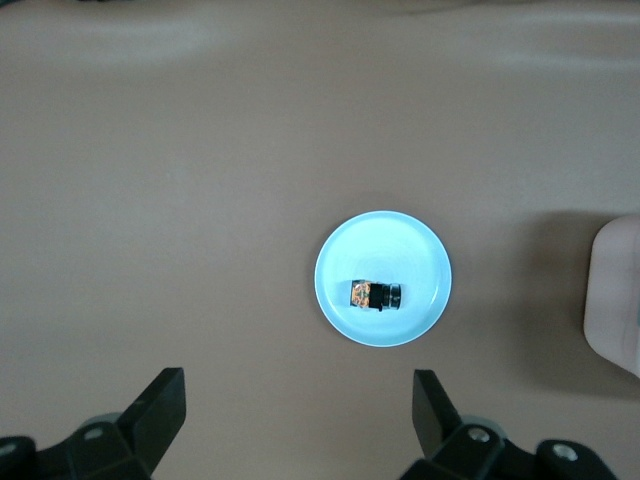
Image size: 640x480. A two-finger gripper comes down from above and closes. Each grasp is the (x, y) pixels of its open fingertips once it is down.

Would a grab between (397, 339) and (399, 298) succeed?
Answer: No

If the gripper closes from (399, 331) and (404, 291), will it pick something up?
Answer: No

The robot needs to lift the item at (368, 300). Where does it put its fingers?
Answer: [[372, 315], [376, 274]]

